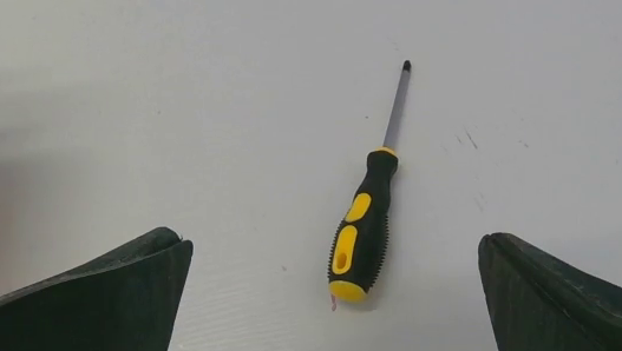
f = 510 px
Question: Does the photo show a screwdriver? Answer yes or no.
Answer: yes

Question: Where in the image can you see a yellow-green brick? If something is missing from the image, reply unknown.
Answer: unknown

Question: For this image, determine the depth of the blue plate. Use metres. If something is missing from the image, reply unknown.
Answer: unknown

